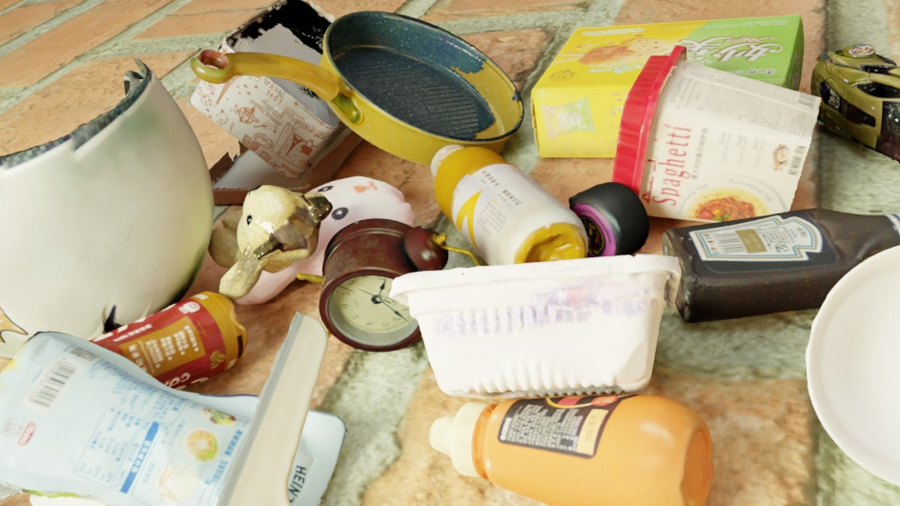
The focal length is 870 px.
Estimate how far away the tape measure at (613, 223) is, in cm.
62.5
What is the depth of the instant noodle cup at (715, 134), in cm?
63.9
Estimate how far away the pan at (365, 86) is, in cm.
75.0
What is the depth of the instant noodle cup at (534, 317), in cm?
47.0
